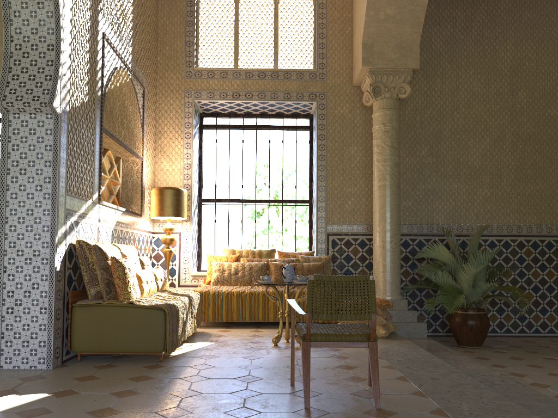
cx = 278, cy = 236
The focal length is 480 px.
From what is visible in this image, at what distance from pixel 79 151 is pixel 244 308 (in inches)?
172

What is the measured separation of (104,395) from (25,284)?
1990mm

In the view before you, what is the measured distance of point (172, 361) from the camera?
20.7 feet

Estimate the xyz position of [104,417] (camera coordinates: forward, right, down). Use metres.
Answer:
(4.08, -1.48, 1.54)

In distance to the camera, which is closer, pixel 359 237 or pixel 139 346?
pixel 139 346

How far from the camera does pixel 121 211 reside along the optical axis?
27.9 ft

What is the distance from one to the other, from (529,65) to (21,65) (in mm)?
10603

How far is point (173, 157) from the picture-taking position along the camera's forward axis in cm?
1095

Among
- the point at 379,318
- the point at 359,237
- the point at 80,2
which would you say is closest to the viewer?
the point at 80,2

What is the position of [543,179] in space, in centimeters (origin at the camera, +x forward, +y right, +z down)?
(1109, 608, -129)

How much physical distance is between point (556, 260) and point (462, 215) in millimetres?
2355

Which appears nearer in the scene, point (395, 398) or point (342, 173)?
point (395, 398)

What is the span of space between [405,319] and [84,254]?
6281 mm

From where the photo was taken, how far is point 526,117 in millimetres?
11155

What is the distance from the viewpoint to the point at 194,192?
36.9 feet

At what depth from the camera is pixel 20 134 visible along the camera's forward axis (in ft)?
19.3

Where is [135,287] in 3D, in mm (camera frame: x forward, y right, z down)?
(6577, -1957, 699)

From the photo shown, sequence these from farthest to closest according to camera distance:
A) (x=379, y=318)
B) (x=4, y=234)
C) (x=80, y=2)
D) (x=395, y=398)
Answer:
(x=379, y=318)
(x=80, y=2)
(x=4, y=234)
(x=395, y=398)

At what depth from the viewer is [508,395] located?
550 centimetres

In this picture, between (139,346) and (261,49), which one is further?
(261,49)

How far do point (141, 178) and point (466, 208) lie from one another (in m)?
7.18

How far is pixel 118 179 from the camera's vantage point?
9152 millimetres

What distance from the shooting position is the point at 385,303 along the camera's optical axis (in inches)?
345
